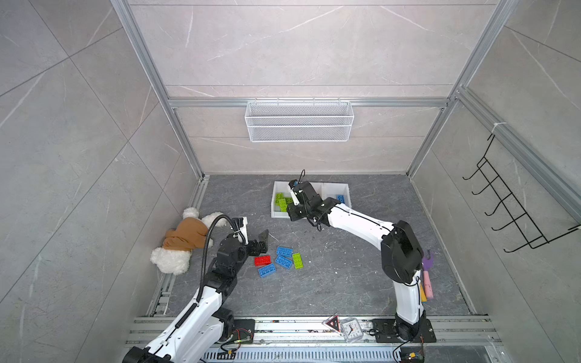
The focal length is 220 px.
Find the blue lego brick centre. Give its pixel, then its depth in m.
(281, 261), 0.892 m
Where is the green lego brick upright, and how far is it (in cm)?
(298, 261), 90.4 cm
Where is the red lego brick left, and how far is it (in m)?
(259, 260), 0.893 m
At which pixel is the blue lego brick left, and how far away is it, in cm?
(264, 272), 87.2 cm
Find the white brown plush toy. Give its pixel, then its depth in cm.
(187, 237), 88.7 cm
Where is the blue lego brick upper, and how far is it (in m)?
(288, 252), 0.918 m
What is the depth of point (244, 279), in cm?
86.7
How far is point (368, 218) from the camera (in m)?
0.581
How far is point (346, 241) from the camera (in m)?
0.969
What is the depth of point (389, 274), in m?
0.550
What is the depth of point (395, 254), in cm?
49.6
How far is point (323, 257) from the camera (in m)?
0.922
